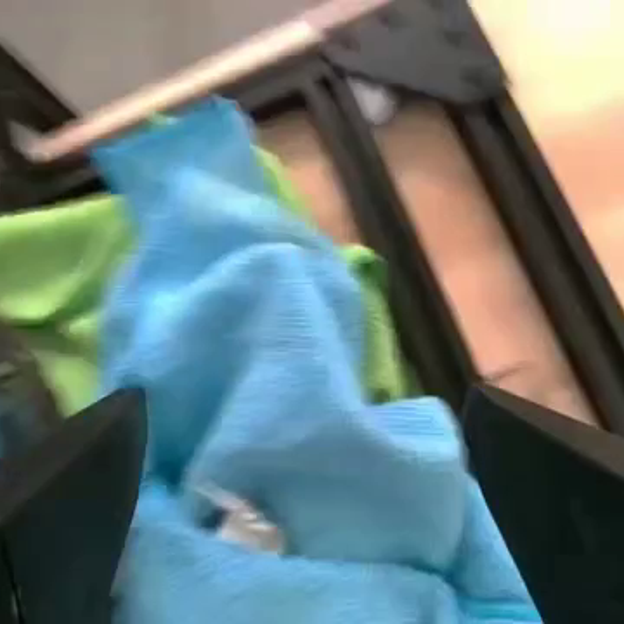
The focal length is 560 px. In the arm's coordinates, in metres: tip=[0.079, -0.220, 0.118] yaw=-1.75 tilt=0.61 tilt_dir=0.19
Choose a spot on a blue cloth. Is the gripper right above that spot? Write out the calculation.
Blue cloth: at (267, 330)
Where the gripper would land: (344, 413)
Offset right in the image ≈ -0.022 m
Offset up in the image ≈ 0.025 m
Image right, in the arm's axes = (cos(yaw), sin(yaw)) = (cos(-1.75), sin(-1.75)) = (-0.178, -0.984)
Image up, in the arm's axes = (-sin(yaw), cos(yaw)) = (0.984, -0.178)
Move = offset right × image right + offset up × image up = -0.022 × (-0.178, -0.984) + 0.025 × (0.984, -0.178) = (0.029, 0.017) m
New position = tip + move = (0.079, -0.220) + (0.029, 0.017) = (0.108, -0.203) m
Length of the move = √(0.029² + 0.017²) = 0.034 m
Lined up (within 0.02 m)? 0.034 ≥ 0.02, so no
